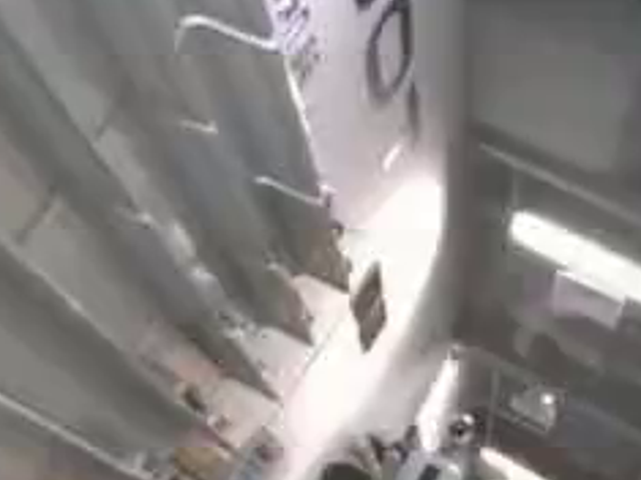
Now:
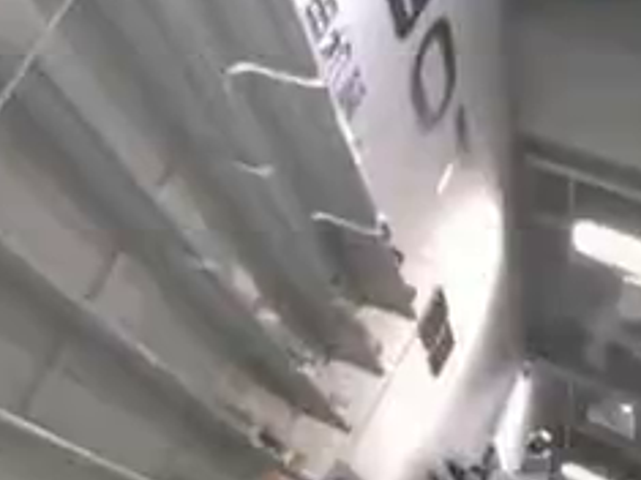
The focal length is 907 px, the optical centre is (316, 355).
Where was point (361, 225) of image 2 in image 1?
[303, 193]
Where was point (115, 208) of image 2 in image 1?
[52, 151]
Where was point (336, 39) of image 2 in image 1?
[295, 2]
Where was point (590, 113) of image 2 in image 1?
[539, 105]
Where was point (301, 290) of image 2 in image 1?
[237, 253]
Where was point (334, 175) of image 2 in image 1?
[280, 140]
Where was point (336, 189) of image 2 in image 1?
[282, 154]
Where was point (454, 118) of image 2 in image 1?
[406, 96]
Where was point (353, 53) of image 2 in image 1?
[310, 18]
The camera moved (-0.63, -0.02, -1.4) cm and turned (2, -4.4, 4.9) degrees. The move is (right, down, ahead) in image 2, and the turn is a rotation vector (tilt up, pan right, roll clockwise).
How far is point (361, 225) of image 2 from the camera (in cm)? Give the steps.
Same point in image 1: (303, 193)
Lens distortion: small
With the camera's turn undone = (303, 193) rotated by (-2, 4.4, -4.9) degrees = (360, 224)
Disparity in x = 360 − 361 = -1 px, too small to triangulate
Depth ≈ 364.0 cm
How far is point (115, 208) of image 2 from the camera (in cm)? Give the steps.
Same point in image 1: (52, 151)
Lens distortion: small
With the camera's turn undone = (52, 151) rotated by (-2, 4.4, -4.9) degrees = (113, 207)
Disparity in x = 113 − 115 = -2 px, too small to triangulate
Depth ≈ 242.3 cm
